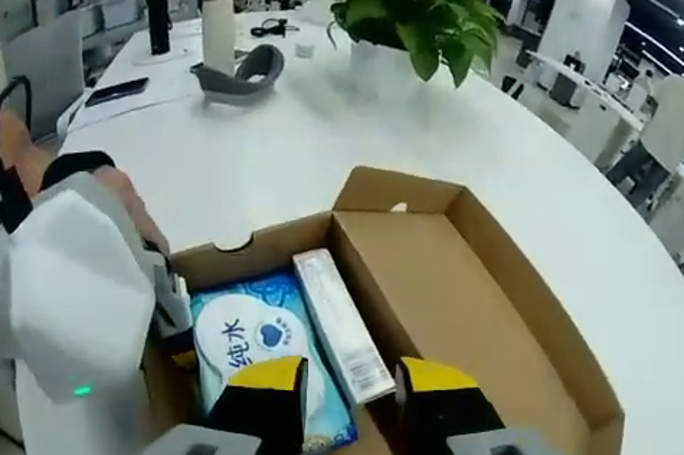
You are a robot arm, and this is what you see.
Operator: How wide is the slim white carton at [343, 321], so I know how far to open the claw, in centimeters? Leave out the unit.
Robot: 3.1
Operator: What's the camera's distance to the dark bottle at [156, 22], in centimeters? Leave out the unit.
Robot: 63.7
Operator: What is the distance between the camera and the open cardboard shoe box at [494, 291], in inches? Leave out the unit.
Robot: 10.0
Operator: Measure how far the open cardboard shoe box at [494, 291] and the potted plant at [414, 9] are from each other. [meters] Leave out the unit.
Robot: 0.440
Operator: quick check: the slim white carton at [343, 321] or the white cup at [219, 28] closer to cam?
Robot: slim white carton
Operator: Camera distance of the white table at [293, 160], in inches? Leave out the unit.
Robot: 16.1
